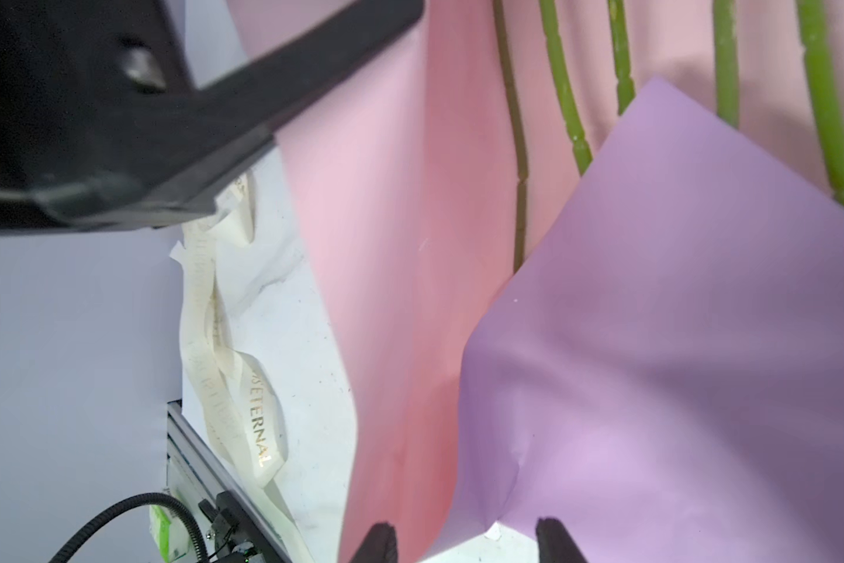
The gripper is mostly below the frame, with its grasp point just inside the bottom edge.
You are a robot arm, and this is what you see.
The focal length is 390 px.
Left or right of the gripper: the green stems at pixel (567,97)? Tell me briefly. Looks like right.
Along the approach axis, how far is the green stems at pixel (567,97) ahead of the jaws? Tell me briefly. 11 cm forward.
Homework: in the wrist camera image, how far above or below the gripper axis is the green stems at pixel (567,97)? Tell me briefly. Nudge it 9 cm up.
